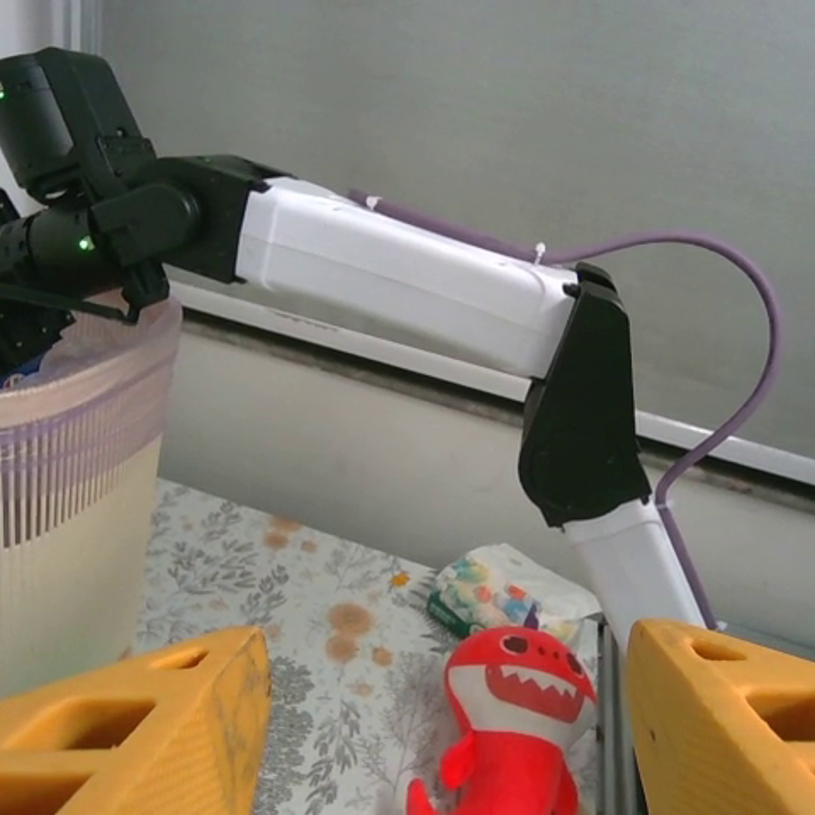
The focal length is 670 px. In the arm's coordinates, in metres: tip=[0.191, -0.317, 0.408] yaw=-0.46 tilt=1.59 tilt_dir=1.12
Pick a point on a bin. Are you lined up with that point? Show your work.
Bin: pixel (17, 493)
Spot straight below the gripper: below the image
Gap right in the image ≈ -0.211 m
Gap up in the image ≈ 0.243 m
Image right, in the arm's axes = (cos(yaw), sin(yaw)) = (cos(-0.46), sin(-0.46)) = (0.896, -0.444)
Image up, in the arm's axes = (-sin(yaw), cos(yaw)) = (0.444, 0.896)
Move = gap right × image right + gap up × image up = -0.211 × (0.896, -0.444) + 0.243 × (0.444, 0.896) = (-0.081, 0.311) m
Goal = tip + move = (0.191, -0.317) + (-0.081, 0.311) = (0.110, -0.006) m
Distance to move = √((-0.081)² + 0.311²) = 0.321 m
Lined up (within 0.02 m)? 0.321 ≥ 0.02, so no
